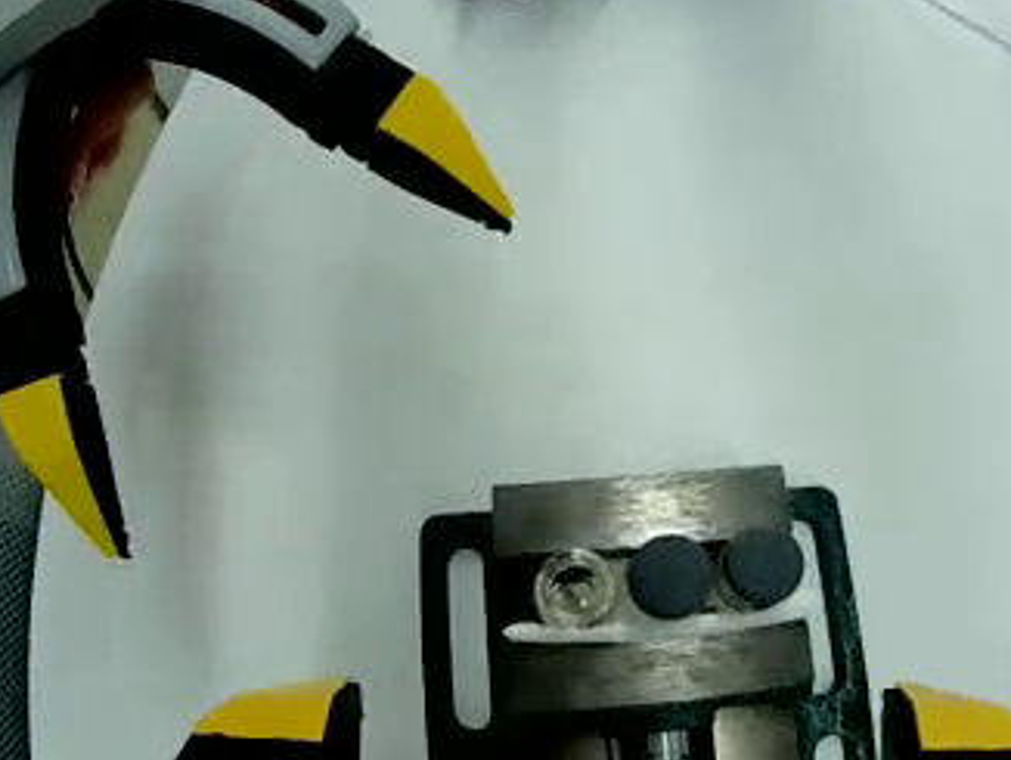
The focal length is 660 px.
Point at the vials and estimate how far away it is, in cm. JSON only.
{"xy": [662, 581], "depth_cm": 13.9}
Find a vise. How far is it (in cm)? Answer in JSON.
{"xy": [618, 684], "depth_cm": 14.8}
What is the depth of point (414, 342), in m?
0.240
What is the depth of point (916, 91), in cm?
31.9
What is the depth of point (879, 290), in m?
0.256
